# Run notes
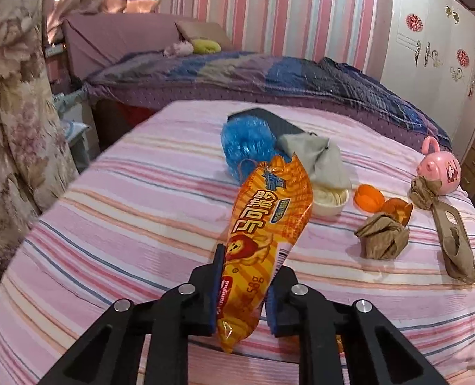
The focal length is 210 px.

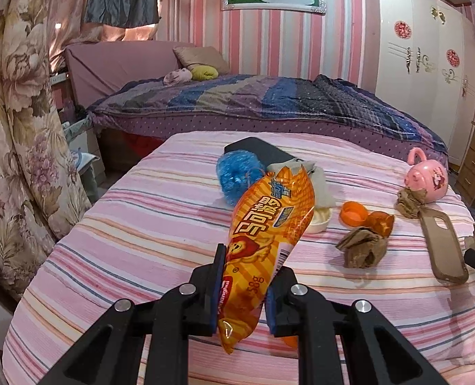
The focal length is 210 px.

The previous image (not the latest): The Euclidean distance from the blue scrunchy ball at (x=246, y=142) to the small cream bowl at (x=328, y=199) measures 10.6 cm.
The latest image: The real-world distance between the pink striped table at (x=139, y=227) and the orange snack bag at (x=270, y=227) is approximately 19.5 cm.
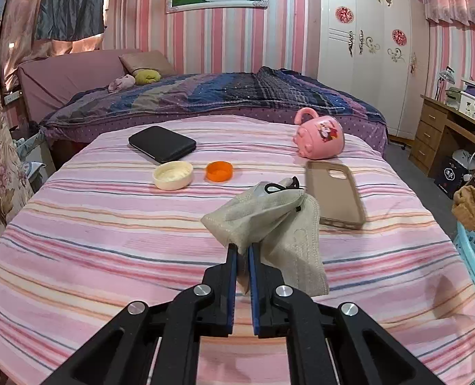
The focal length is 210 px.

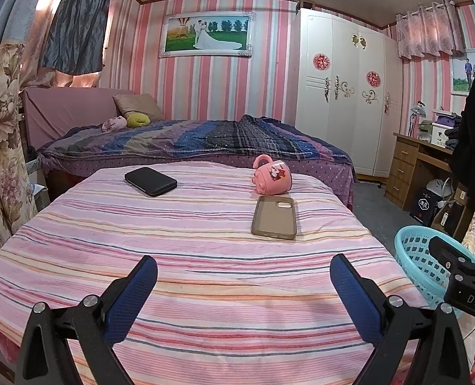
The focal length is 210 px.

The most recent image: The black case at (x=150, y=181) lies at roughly 48.8 cm from the camera.
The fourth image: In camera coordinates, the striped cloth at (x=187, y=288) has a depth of 22.1 cm.
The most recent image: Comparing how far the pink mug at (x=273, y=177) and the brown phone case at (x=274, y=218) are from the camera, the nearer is the brown phone case.
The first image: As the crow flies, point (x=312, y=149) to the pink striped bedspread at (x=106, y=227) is 23.2 cm.
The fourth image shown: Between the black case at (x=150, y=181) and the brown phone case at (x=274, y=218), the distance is 30.8 cm.
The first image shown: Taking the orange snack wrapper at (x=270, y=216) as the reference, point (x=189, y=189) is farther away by 12.2 cm.
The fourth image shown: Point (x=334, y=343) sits 15.3 cm from the camera.
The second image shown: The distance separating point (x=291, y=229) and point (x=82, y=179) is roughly 65.9 cm.
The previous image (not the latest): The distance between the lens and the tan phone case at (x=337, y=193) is 27.3 cm.
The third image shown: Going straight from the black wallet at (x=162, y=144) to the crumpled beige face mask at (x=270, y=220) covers 31.6 cm.
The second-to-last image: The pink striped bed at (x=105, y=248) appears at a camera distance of 19.1 cm.
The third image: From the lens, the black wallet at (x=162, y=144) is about 37.7 cm away.
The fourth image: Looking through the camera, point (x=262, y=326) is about 18.0 cm away.
